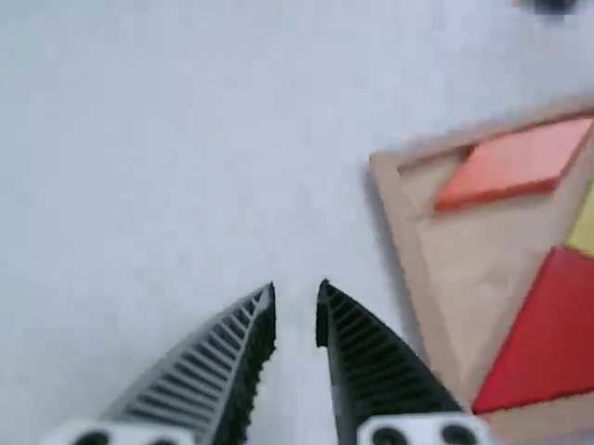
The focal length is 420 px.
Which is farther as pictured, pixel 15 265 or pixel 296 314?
pixel 15 265

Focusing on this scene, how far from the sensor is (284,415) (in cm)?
16.8

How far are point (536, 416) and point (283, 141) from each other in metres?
0.162

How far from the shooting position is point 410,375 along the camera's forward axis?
93 millimetres

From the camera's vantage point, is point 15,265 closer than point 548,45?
No

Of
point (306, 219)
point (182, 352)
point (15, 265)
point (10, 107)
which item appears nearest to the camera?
point (182, 352)

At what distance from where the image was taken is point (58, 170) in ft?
0.878

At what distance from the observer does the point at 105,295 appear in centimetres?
21.6

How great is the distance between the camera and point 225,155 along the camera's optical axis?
23.1 centimetres

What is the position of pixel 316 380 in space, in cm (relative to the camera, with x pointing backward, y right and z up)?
(-17.1, 0.8, -6.5)

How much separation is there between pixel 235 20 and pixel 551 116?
19.7 cm

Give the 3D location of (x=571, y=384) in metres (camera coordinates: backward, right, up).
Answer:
(-0.140, 0.091, -0.054)

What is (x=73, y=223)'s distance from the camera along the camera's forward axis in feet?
0.800

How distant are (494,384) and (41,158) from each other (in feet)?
0.950

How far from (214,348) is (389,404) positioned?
4.2cm

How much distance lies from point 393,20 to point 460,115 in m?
0.075

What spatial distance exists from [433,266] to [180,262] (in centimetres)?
12.1

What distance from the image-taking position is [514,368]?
0.147 m

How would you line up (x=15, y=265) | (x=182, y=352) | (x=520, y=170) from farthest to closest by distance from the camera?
1. (x=15, y=265)
2. (x=520, y=170)
3. (x=182, y=352)

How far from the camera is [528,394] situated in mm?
142

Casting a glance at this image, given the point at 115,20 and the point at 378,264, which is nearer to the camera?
the point at 378,264

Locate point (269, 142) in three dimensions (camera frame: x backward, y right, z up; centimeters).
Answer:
(-22.5, -1.5, 4.2)

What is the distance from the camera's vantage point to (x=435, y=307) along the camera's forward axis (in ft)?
0.554
